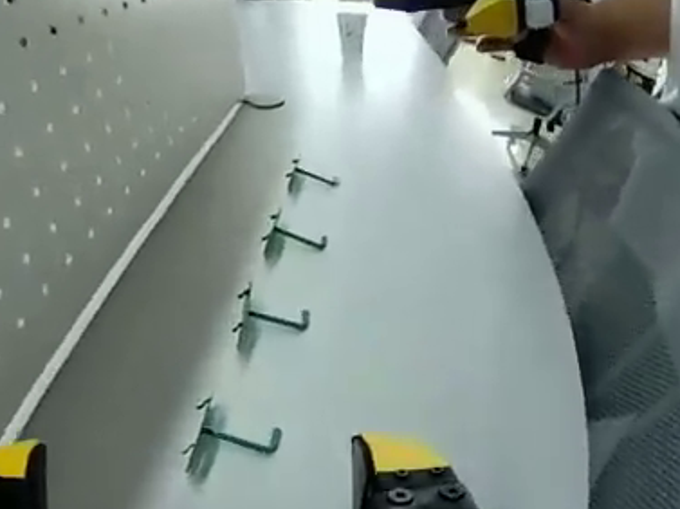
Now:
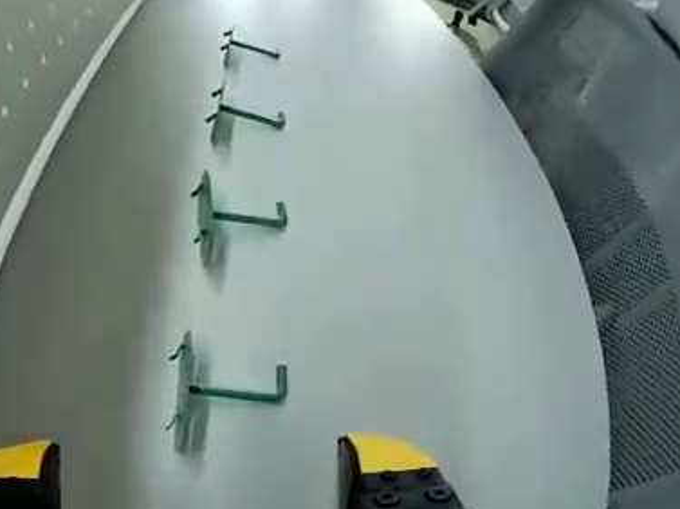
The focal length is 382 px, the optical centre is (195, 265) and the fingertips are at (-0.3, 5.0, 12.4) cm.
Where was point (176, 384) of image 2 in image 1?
[199, 425]
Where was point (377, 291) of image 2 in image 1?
[370, 386]
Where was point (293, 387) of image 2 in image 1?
[284, 445]
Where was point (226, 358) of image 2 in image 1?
[240, 418]
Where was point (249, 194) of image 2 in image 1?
[283, 302]
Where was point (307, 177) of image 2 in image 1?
[337, 290]
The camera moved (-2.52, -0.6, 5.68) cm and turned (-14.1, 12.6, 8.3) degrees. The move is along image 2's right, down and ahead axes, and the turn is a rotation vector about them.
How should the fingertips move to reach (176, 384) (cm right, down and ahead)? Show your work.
Same point in image 1: (199, 425)
Lens distortion: too large to triangulate
Estimated depth ~ 14.4 cm
Right of the camera = (x - centre x) * depth / focal length = (176 - 195) * 14.4 / 382 = -0.7 cm
Down from the camera = (y - centre y) * depth / focal length = (384 - 265) * 14.4 / 382 = 4.5 cm
From the fingertips = (right, down, depth) - fingertips = (-0.7, 4.5, 14.4) - (-0.3, 5.0, 12.4) = (-0.4, -0.5, 2.0) cm
Between the fingers? no
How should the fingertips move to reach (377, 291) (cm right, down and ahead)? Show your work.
Same point in image 1: (370, 386)
Lens distortion: too large to triangulate
Estimated depth ~ 15.8 cm
Right of the camera ~ 8.2 cm
Down from the camera ~ 1.2 cm
From the fingertips = (right, down, depth) - fingertips = (8.2, 1.2, 15.8) - (-0.3, 5.0, 12.4) = (8.5, -3.8, 3.4) cm
Between the fingers? no
